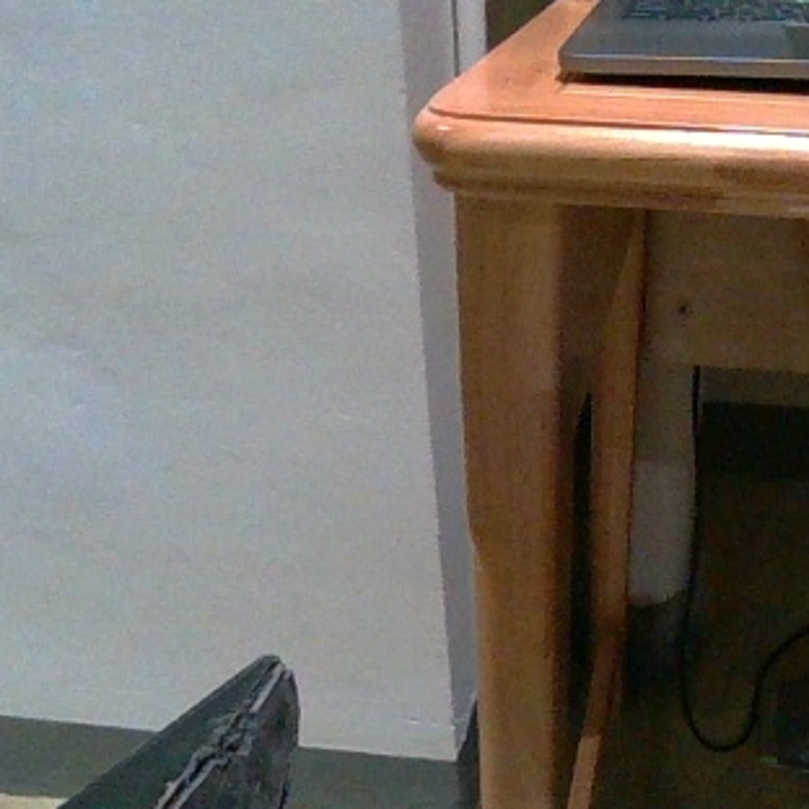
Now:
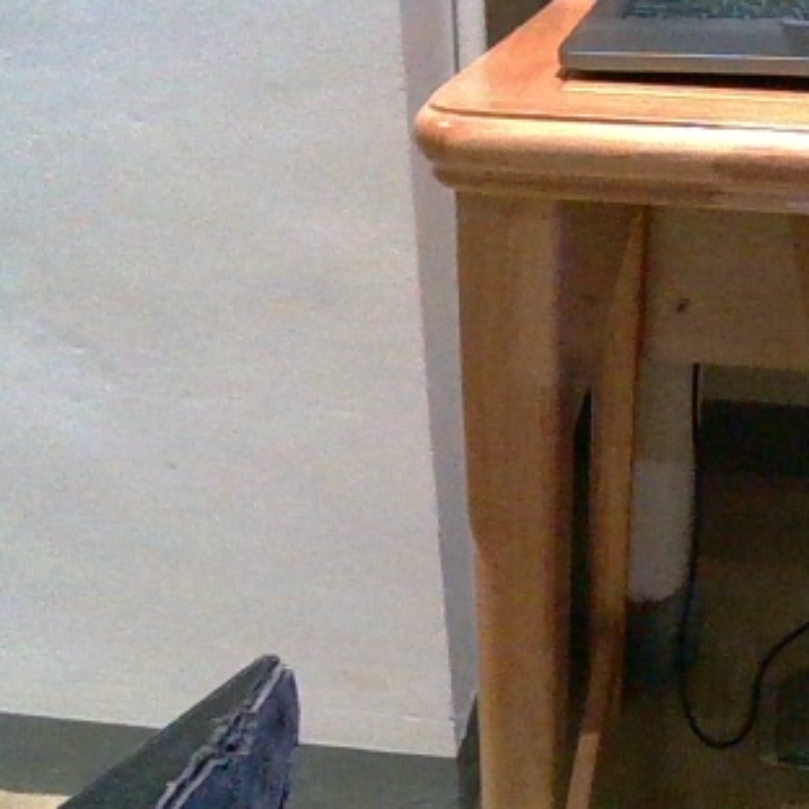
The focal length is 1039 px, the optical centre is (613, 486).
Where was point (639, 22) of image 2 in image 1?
[639, 24]
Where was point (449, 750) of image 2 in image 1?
[449, 754]
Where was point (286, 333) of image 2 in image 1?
[286, 335]
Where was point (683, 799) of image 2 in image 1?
[684, 802]
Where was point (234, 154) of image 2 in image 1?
[234, 156]
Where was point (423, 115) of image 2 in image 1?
[423, 118]
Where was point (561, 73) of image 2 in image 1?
[561, 76]
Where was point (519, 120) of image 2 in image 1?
[520, 123]
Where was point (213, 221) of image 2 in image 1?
[213, 224]
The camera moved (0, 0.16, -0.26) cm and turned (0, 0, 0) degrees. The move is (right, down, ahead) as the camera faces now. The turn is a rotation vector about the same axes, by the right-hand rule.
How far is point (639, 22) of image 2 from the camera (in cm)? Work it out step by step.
Match in image 1: (639, 24)
Lens distortion: small
Without the rotation = (639, 24) rotated by (0, 0, 0) degrees = (639, 24)
Disparity in y = 24 - 22 = 2 px, too small to triangulate
Estimated depth ≈ 43.3 cm
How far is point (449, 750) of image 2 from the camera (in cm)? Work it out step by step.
Match in image 1: (449, 754)
Lens distortion: small
Without the rotation = (449, 754) rotated by (0, 0, 0) degrees = (449, 754)
Disparity in y = 754 - 750 = 4 px, too small to triangulate
Estimated depth ≈ 91.1 cm
